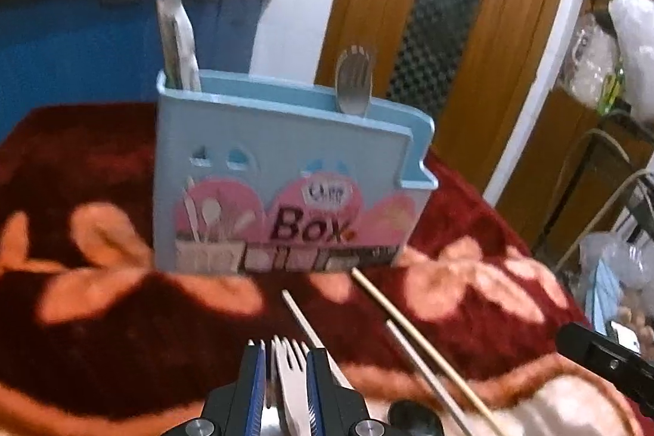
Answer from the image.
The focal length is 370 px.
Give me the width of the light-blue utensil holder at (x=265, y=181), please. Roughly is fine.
Roughly 126 millimetres.

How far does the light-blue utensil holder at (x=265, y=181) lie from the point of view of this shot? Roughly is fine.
The camera is 198 millimetres from the light-blue utensil holder at (x=265, y=181).

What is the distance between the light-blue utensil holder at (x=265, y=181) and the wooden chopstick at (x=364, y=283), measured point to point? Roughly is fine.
Around 98 millimetres.

